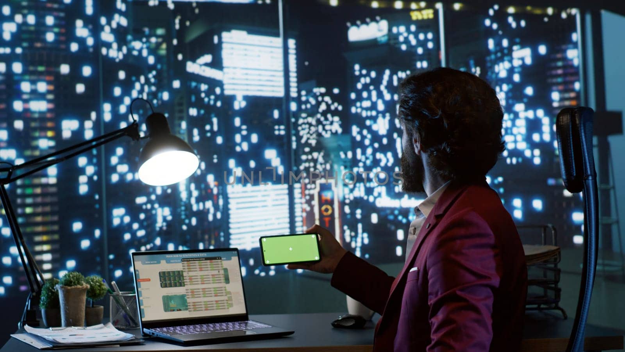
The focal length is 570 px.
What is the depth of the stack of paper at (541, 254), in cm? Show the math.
Endpoints: (524, 254), (560, 251)
Real size ≈ 11.7 cm
Size in pixels = √((560 − 524)² + (254 − 251)²) = 36 px
Depth = focal length × real size ÷ size in pixels = 570 × 11.7 ÷ 36 = 185.2 cm
